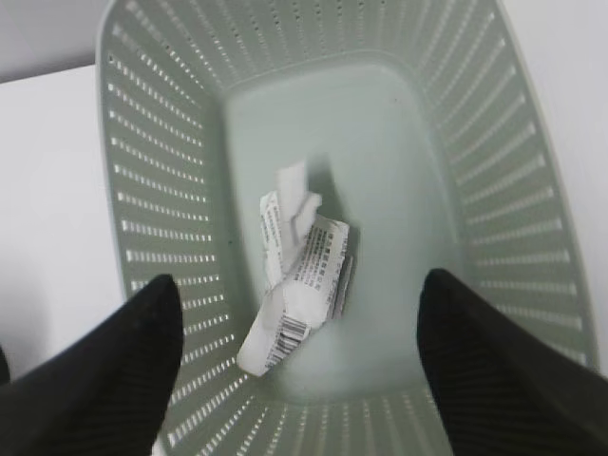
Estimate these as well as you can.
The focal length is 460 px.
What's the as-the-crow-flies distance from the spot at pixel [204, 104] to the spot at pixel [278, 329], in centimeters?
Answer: 13.0 centimeters
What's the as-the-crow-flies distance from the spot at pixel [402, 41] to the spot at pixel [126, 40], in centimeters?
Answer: 13.2 centimeters
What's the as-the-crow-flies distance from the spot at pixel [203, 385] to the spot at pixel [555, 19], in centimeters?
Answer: 24.9 centimeters
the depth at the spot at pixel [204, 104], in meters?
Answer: 0.262 meters
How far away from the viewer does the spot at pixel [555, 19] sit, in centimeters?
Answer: 24.5 centimeters
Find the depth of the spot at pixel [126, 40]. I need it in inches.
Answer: 7.7 inches
